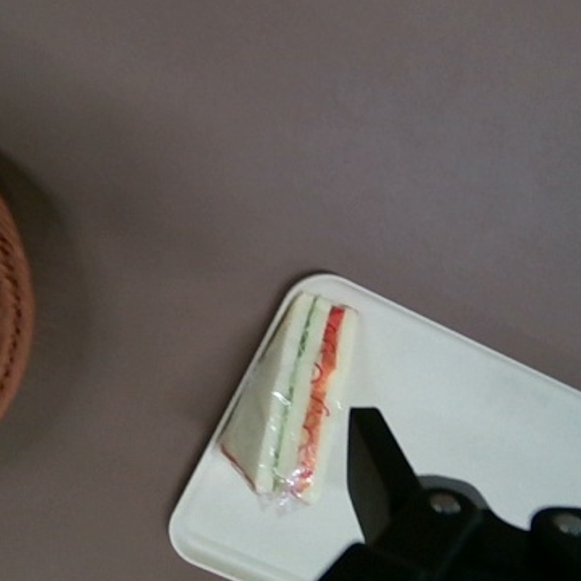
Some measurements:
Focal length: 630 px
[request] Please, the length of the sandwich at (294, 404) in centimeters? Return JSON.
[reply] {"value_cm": 15}
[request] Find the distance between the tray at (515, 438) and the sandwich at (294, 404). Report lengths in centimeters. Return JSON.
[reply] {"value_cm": 20}
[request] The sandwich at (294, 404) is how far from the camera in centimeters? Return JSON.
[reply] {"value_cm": 43}
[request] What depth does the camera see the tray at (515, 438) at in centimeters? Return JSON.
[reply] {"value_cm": 50}
